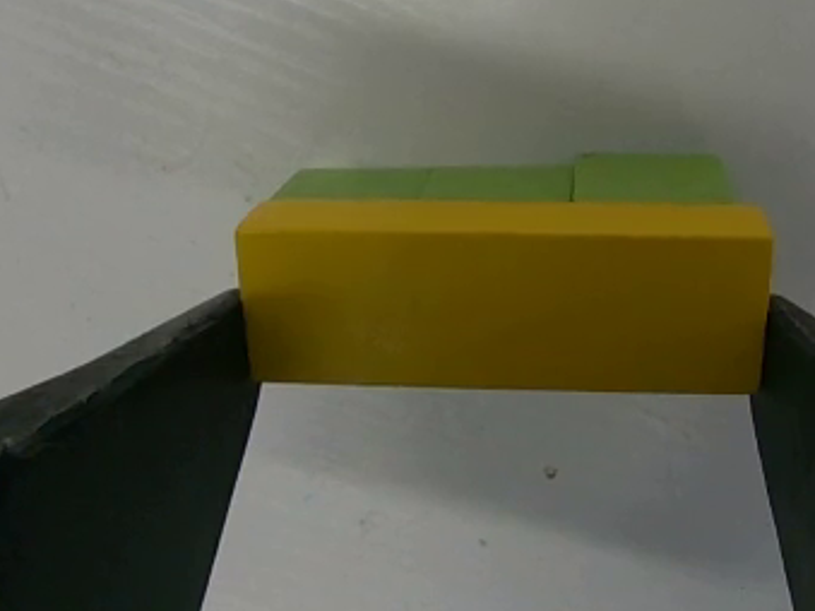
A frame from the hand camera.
[request] If the green block seen at (x=691, y=179) were turned to face toward the yellow bar, which way would it face in the image, right or left?
[reply] left
[request] If you tore the picture into two strips with a vertical tear separating the yellow bar from the green block seen at (x=691, y=179), which strip would the green block seen at (x=691, y=179) be on, the right or left strip?
[reply] right
[request] If you spun the picture half a turn, which of the green block seen at (x=691, y=179) or the yellow bar would sit higher in the frame?
[reply] the yellow bar
